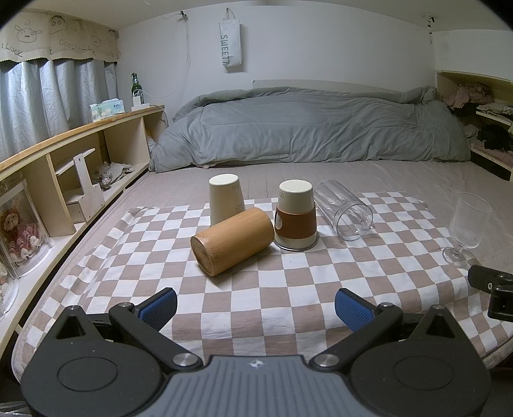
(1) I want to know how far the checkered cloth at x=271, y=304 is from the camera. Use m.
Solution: 0.307
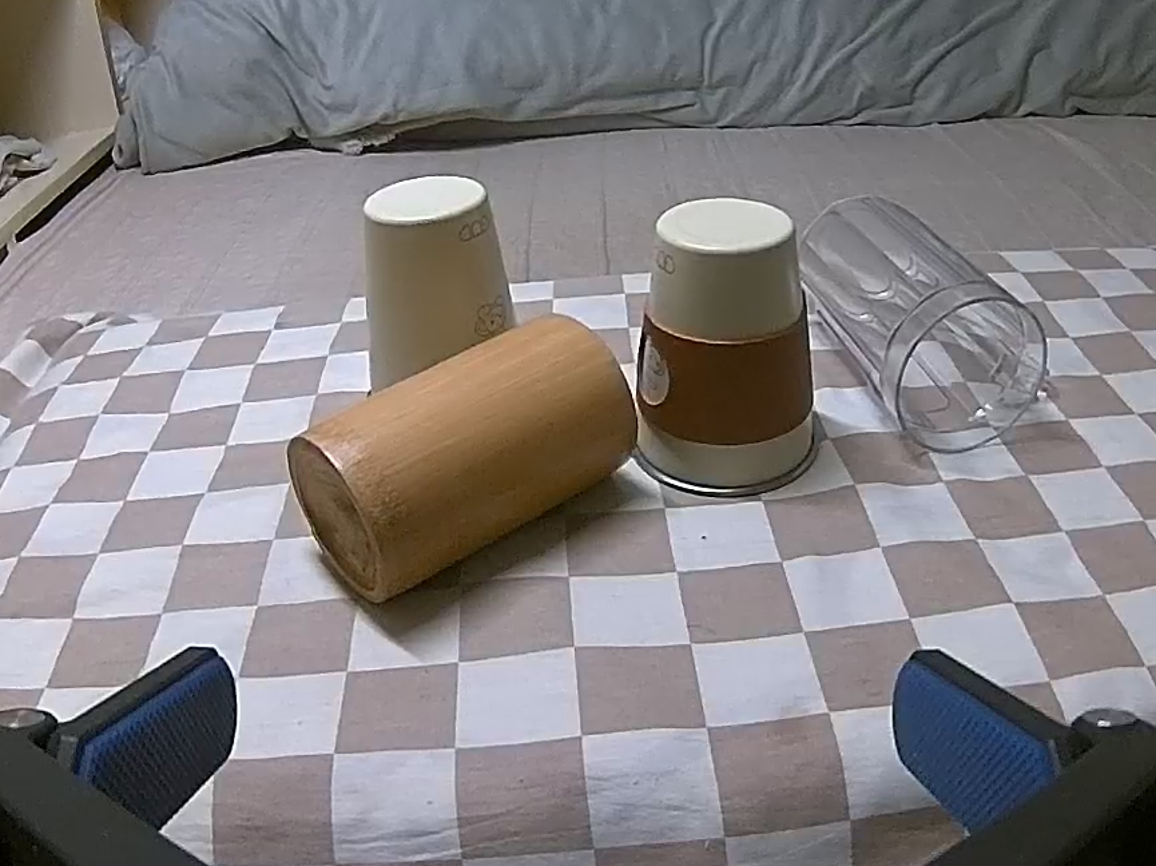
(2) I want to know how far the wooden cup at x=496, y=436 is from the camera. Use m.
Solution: 0.358
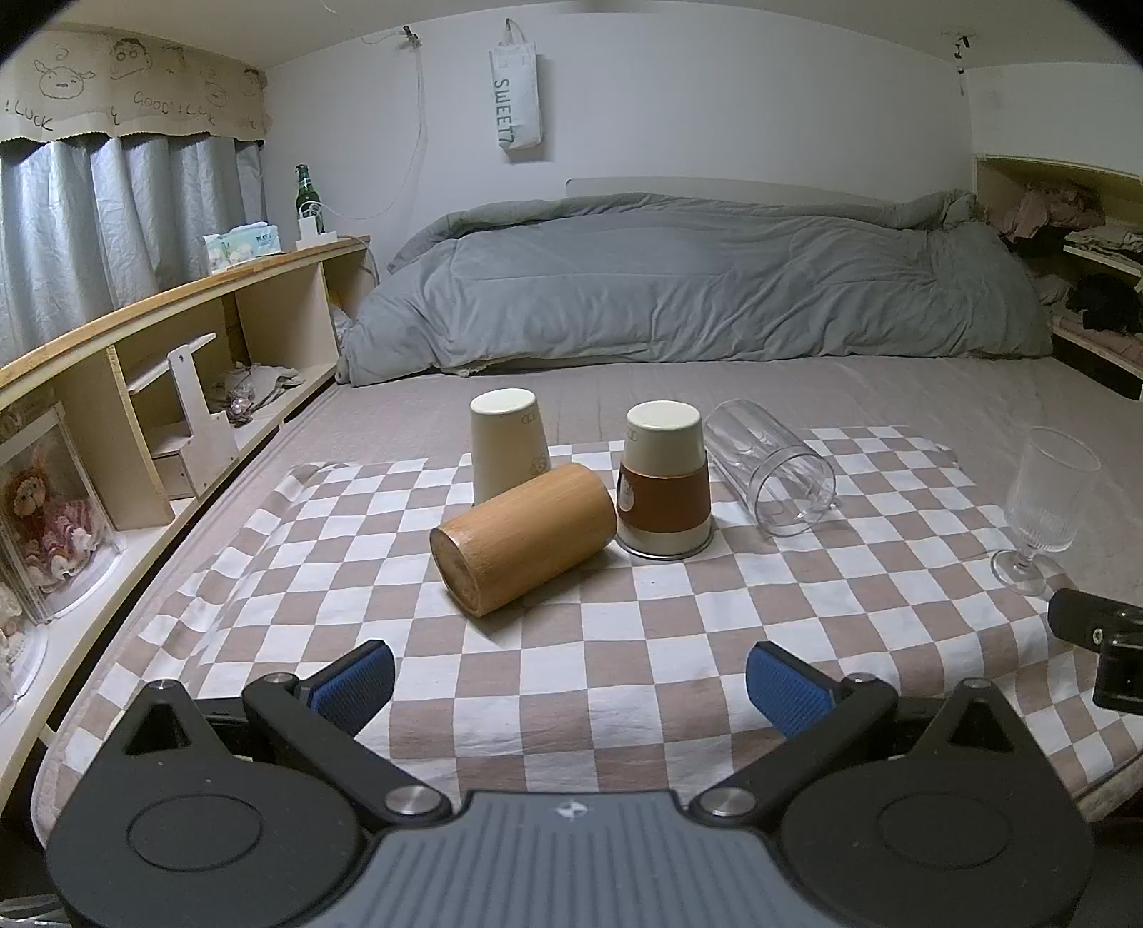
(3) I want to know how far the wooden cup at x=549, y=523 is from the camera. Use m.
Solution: 0.361
